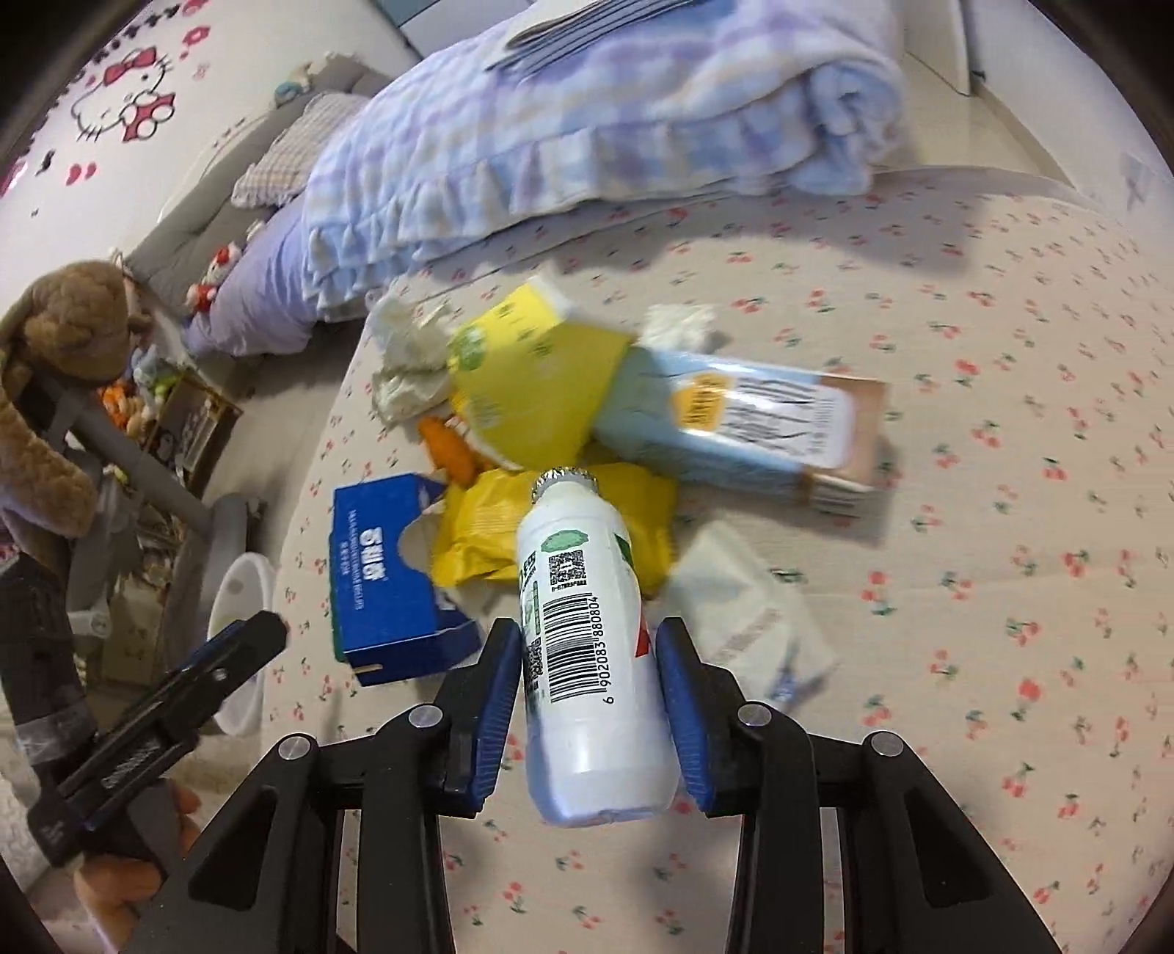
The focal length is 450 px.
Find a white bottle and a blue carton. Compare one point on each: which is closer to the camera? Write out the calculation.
White bottle: pixel (601, 763), depth ≈ 8.8 cm
Blue carton: pixel (397, 624), depth ≈ 18.8 cm
Depths: 8.8 < 18.8
Closer: white bottle
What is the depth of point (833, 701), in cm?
14.8
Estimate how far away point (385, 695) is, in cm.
23.0
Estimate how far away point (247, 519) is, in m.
0.95
